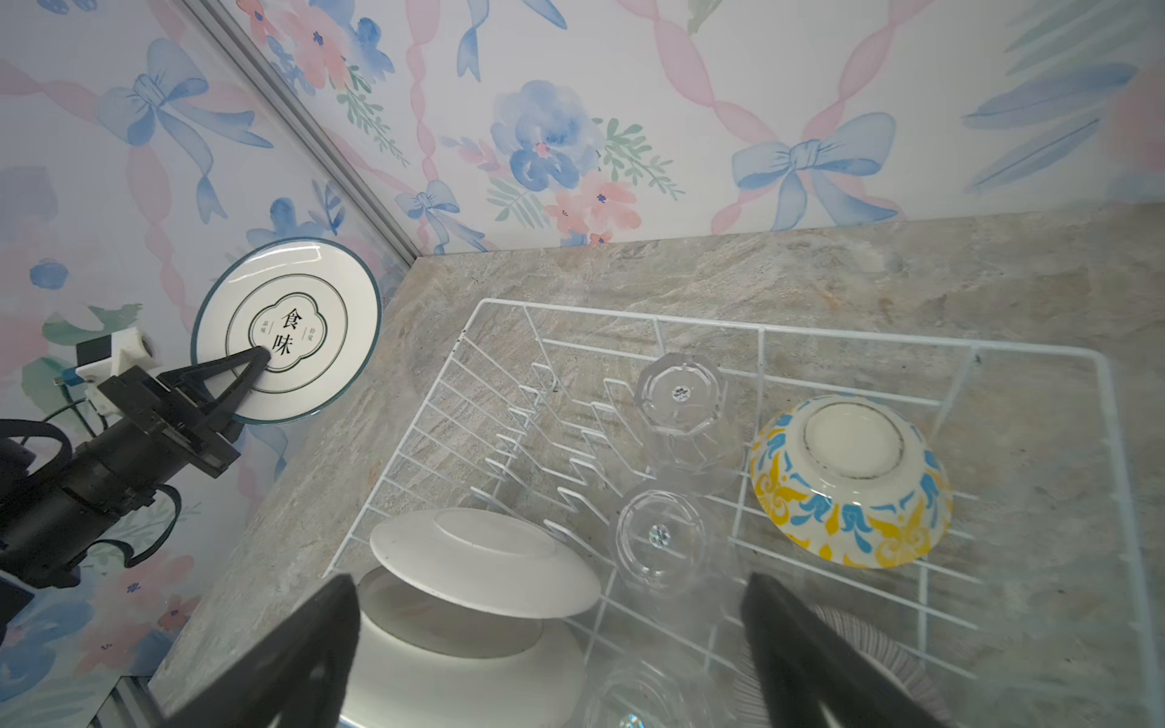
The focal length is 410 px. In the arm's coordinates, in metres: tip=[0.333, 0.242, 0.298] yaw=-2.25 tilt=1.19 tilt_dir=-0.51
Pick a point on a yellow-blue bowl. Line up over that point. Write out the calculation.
Yellow-blue bowl: at (850, 486)
Where the gripper would land: (702, 682)
Gap right in the picture ~ 0.121 m
Gap up in the picture ~ 0.085 m
Picture right, in the arm's axes = (cos(yaw), sin(yaw)) = (cos(-2.25), sin(-2.25)) = (-0.628, -0.778)
Picture up, in the arm's axes = (-sin(yaw), cos(yaw)) = (0.778, -0.628)
Move = gap right * picture right + gap up * picture up = 0.121 * (-0.628, -0.778) + 0.085 * (0.778, -0.628) = (-0.010, -0.148) m
Target = tip + move = (0.333, 0.242) + (-0.010, -0.148) = (0.323, 0.094) m
Length of the move = sqrt((-0.010)**2 + (-0.148)**2) = 0.148 m
Lined up to begin with (within 0.02 m)? 0.148 >= 0.02, so no
